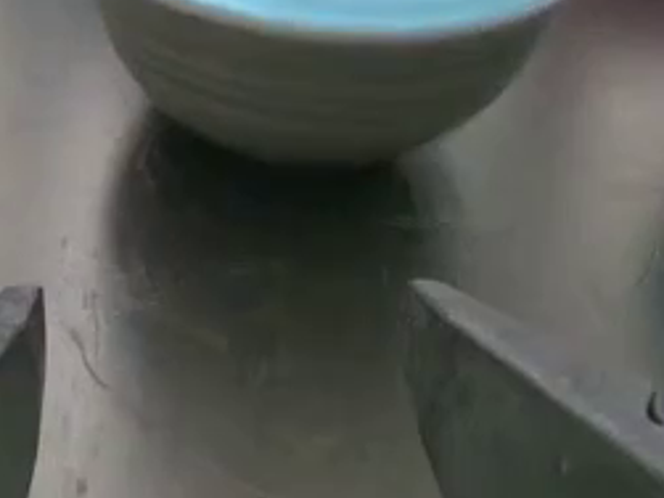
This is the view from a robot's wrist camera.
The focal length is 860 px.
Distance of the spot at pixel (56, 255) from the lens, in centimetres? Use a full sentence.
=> Along the camera's viewing axis, the spot at pixel (56, 255) is 23.8cm out.
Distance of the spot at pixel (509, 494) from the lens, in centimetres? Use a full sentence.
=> Along the camera's viewing axis, the spot at pixel (509, 494) is 8.9cm out.
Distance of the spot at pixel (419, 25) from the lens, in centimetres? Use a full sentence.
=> Along the camera's viewing axis, the spot at pixel (419, 25) is 20.5cm out.
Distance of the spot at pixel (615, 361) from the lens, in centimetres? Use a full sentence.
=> Along the camera's viewing axis, the spot at pixel (615, 361) is 24.1cm out.
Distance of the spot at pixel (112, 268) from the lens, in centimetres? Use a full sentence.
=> Along the camera's viewing axis, the spot at pixel (112, 268) is 23.9cm out.
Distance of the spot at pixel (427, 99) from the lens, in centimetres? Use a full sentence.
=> Along the camera's viewing axis, the spot at pixel (427, 99) is 22.6cm out.
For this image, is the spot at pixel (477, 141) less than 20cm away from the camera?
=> no
